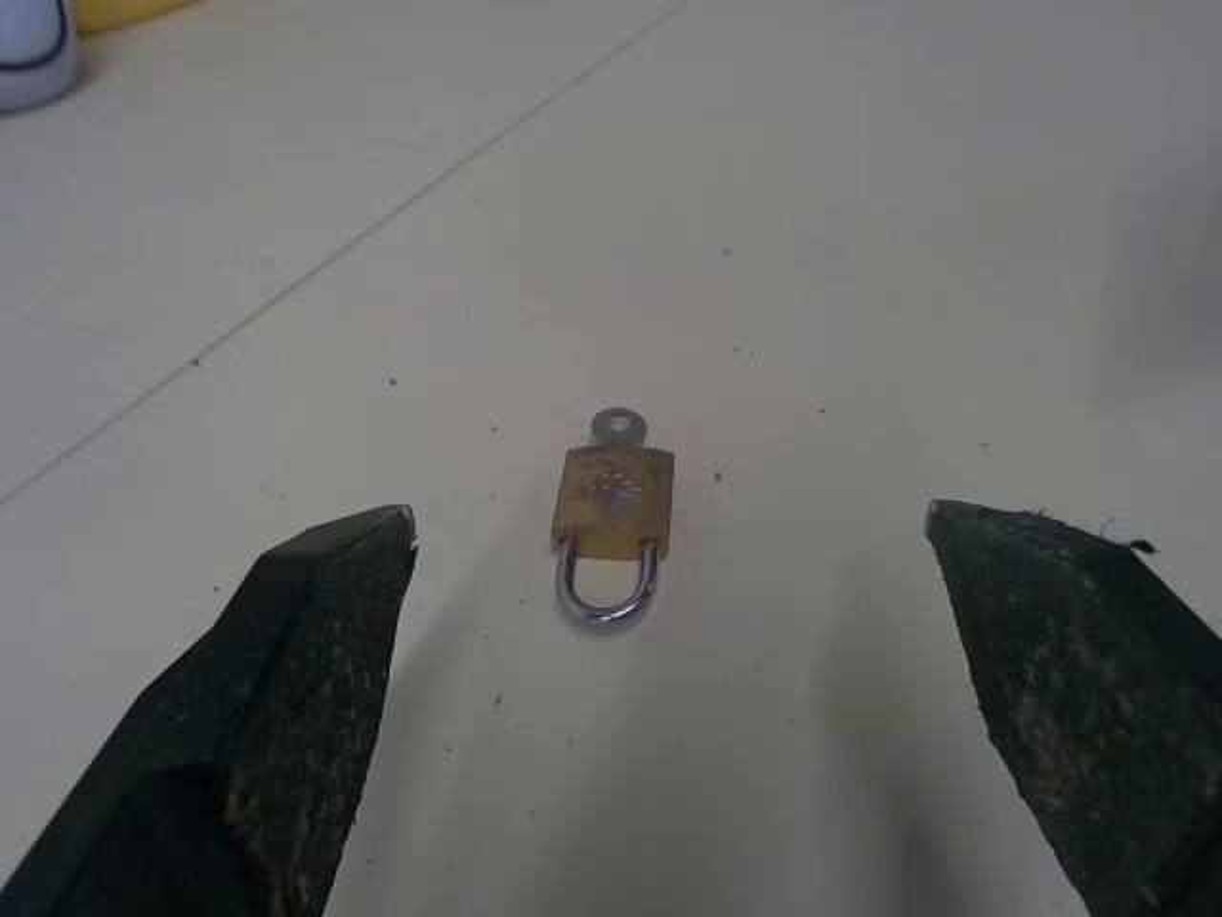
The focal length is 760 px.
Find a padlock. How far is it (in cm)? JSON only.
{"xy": [613, 501], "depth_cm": 15.5}
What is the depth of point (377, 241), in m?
0.245
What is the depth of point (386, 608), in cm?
9.2
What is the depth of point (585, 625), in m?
0.143
